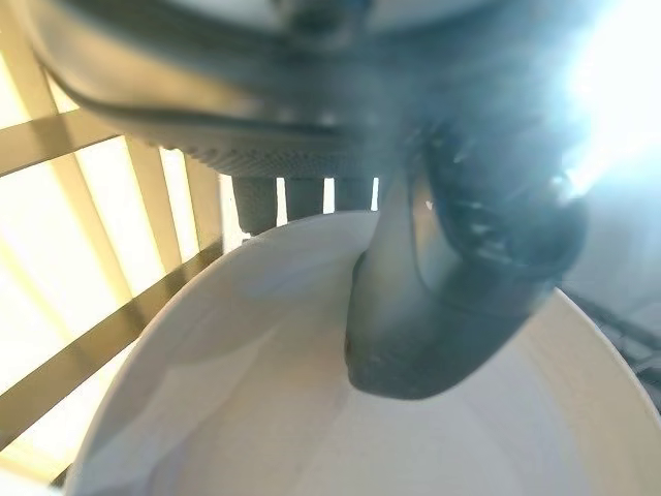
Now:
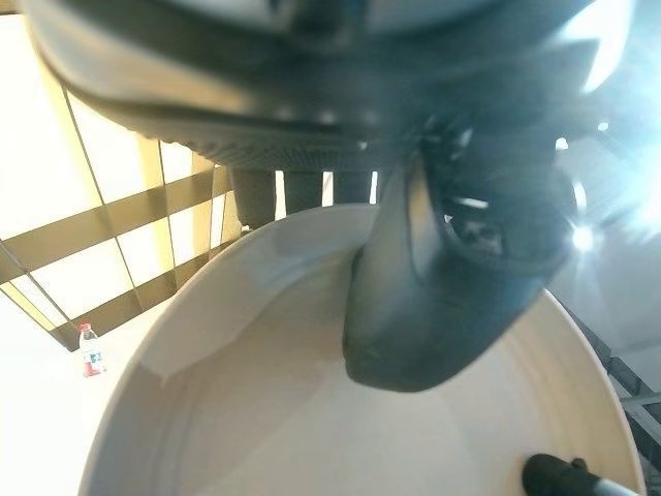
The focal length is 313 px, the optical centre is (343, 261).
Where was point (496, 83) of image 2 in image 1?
moved
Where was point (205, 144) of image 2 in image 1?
on the gripper
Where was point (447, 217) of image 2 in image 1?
moved
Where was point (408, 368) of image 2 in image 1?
on the gripper
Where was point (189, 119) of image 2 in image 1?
on the gripper
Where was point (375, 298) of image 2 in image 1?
moved
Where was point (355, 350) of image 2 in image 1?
on the gripper
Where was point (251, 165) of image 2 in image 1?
on the gripper
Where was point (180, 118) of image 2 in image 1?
on the gripper
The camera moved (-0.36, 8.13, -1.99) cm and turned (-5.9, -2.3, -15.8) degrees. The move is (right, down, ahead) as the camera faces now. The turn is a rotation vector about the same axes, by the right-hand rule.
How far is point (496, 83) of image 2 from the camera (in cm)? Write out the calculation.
Same point in image 1: it moved, so can't triangulate
Estimated depth ≈ 5.6 cm
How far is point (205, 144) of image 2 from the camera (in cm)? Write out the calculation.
Same point in image 1: it moves with the camera, so can't triangulate
Estimated depth ≈ 6.6 cm
